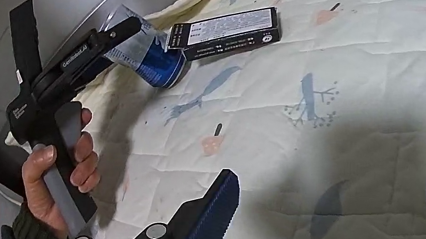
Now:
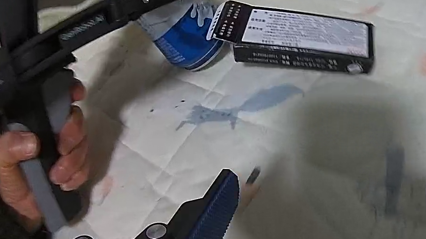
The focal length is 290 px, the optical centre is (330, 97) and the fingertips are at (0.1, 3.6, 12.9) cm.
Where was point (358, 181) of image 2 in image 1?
[285, 106]
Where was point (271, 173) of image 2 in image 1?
[229, 124]
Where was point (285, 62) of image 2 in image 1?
[220, 50]
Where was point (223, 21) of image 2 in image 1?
[173, 37]
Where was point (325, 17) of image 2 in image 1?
[241, 13]
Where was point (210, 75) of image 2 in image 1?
[180, 85]
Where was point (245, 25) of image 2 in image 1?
[188, 35]
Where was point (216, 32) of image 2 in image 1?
[169, 45]
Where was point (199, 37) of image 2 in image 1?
[163, 58]
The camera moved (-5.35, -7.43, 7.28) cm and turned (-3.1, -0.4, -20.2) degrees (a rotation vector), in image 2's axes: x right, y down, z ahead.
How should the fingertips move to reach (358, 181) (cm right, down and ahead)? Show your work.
Same point in image 1: (285, 106)
Lens distortion: small
Without the rotation = (285, 106) rotated by (3.1, 0.4, 20.2) degrees = (289, 75)
Parallax in y = 75 - 181 = -106 px
Pixels from centre = 75 - 97 = -22 px
Depth = (focal length · move down - pixels from centre · move ahead) / parallax = (290 · (-7.43) - (-22) · 7.28) / (-106) = (-2154.7 - (-160.16)) / (-106) = -1994.54 / (-106) = 18.8 cm
Right of the camera ≈ 1.9 cm
Down from the camera ≈ 5.6 cm
From the fingertips = (right, down, depth) - fingertips = (1.9, 5.6, 18.8) - (0.1, 3.6, 12.9) = (1.8, 2.0, 5.9) cm
Would closing now pinch that exact spot? no
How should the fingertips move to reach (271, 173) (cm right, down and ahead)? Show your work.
Same point in image 1: (229, 124)
Lens distortion: small
Without the rotation = (229, 124) rotated by (3.1, 0.4, 20.2) degrees = (231, 72)
Parallax in y = 72 - 173 = -101 px
Pixels from centre = 72 - 97 = -25 px
Depth = (focal length · move down - pixels from centre · move ahead) / parallax = (290 · (-7.43) - (-25) · 7.28) / (-101) = (-2154.7 - (-182)) / (-101) = -1972.7 / (-101) = 19.5 cm
Right of the camera ≈ -4.1 cm
Down from the camera ≈ 5.3 cm
From the fingertips = (right, down, depth) - fingertips = (-4.1, 5.3, 19.5) - (0.1, 3.6, 12.9) = (-4.2, 1.7, 6.6) cm
Would closing now pinch that exact spot? no
